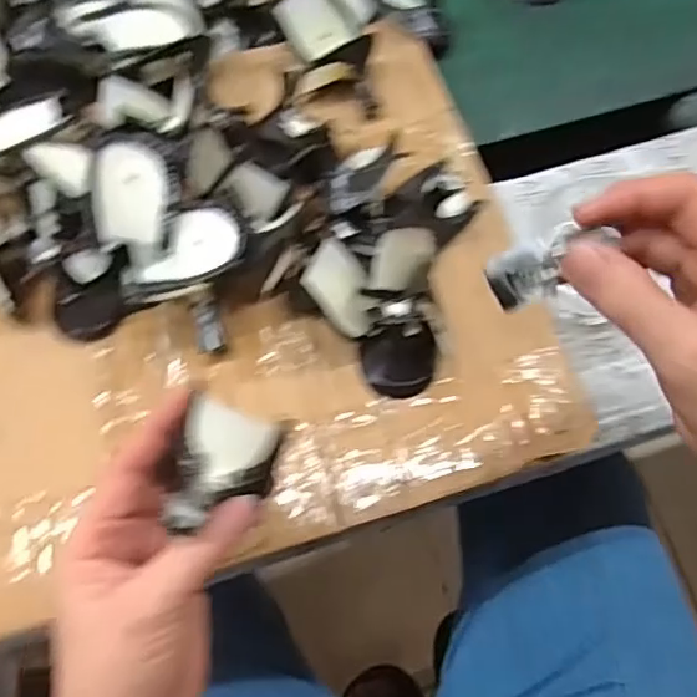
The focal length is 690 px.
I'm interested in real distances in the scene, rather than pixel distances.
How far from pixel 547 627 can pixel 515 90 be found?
41.5cm

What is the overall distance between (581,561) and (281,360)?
0.271m

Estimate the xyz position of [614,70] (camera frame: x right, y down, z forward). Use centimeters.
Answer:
(21.8, -22.8, 54.3)

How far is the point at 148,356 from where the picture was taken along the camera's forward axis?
1.472 feet

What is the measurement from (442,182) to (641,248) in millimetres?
163

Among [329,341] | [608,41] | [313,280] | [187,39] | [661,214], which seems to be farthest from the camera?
[608,41]

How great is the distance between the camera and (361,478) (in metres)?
0.401

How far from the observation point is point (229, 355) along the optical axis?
44.1cm

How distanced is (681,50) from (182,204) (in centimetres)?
41.9

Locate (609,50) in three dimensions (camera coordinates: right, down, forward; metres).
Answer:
(0.218, -0.250, 0.554)

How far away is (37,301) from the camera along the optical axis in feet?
1.507

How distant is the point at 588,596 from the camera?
495 mm

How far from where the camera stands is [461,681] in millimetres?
509

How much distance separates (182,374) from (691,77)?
1.471 feet

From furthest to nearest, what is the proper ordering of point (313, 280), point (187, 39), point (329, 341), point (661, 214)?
point (187, 39) > point (329, 341) > point (313, 280) > point (661, 214)

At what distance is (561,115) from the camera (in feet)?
1.742

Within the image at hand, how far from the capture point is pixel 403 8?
543 millimetres

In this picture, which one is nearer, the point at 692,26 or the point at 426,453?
the point at 426,453

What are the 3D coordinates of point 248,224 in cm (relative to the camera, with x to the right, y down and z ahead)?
(-6.2, -7.8, 43.5)

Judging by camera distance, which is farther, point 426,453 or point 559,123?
point 559,123

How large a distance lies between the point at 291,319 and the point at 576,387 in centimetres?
18.2

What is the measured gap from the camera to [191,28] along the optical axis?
51.2cm
